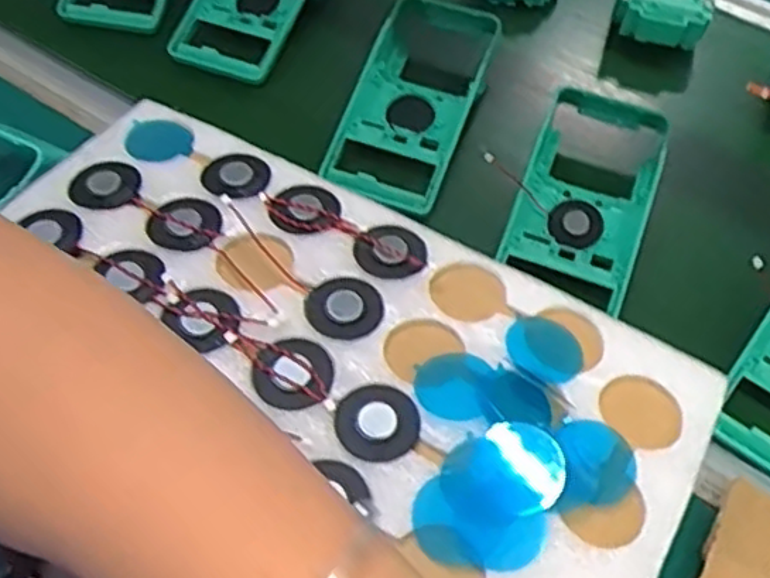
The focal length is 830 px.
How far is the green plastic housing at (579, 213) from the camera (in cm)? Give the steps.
Endpoints: (616, 99), (558, 273)
Physical span ~ 12.0 cm
Span in the image = sqrt((616 - 558)**2 + (273 - 99)**2) = 183 px
Distance = focal length * physical span / span in the image = 830 * 12.0 / 183 = 54.4 cm
